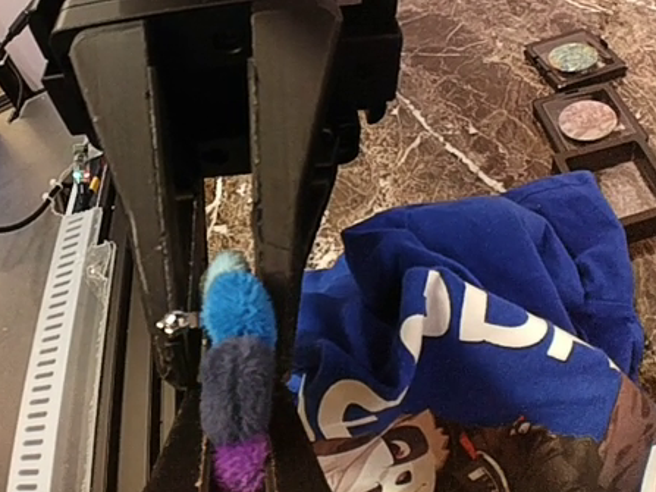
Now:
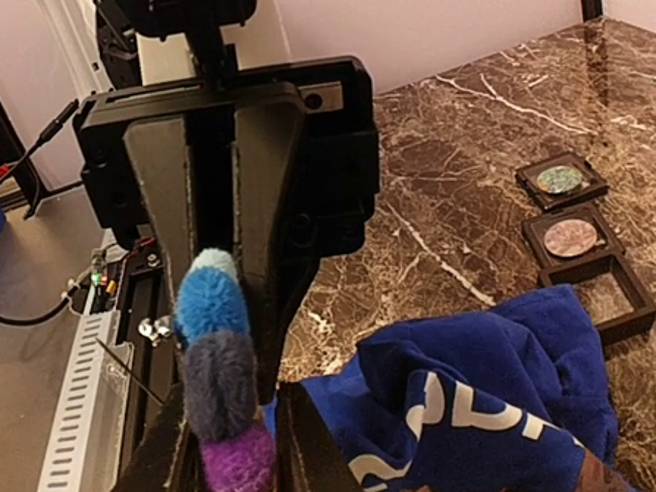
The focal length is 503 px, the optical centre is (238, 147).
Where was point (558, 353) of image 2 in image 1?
[578, 249]
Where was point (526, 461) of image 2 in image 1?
[551, 386]
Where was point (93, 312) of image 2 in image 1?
[75, 211]
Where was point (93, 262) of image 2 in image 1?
[75, 158]
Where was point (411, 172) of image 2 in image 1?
[410, 47]
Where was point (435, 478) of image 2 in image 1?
[438, 402]
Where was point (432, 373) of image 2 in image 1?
[434, 272]
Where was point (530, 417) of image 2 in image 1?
[557, 332]
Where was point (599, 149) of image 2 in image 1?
[615, 28]
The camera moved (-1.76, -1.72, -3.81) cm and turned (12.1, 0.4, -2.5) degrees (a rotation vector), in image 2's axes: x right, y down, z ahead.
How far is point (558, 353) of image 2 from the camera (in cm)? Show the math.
Match in image 1: (578, 249)
Lens distortion: too large to triangulate
Depth by eye ~ 24.6 cm
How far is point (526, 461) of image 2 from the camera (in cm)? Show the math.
Match in image 1: (551, 386)
Lens distortion: too large to triangulate
Depth by eye ~ 13.7 cm
